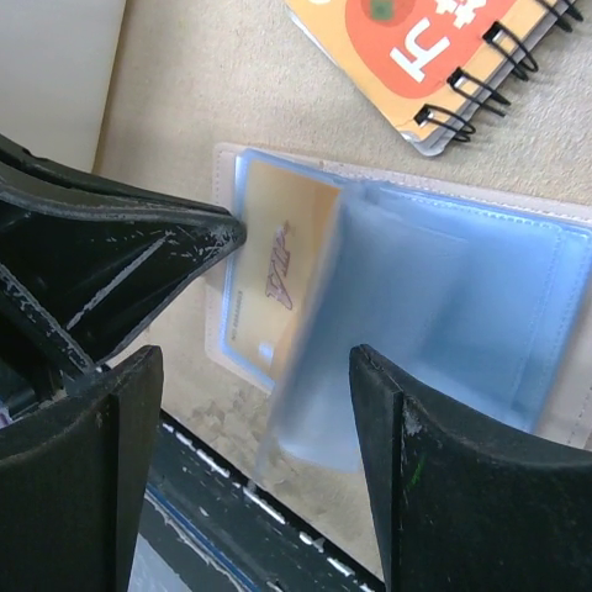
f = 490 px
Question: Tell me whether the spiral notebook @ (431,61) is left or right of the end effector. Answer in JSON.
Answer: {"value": "right"}

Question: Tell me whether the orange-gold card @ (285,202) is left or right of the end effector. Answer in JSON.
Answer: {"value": "right"}

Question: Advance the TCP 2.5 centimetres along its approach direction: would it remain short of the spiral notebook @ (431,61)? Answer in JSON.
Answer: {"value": true}

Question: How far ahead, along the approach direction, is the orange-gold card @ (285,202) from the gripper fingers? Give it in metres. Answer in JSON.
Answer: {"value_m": 0.068}

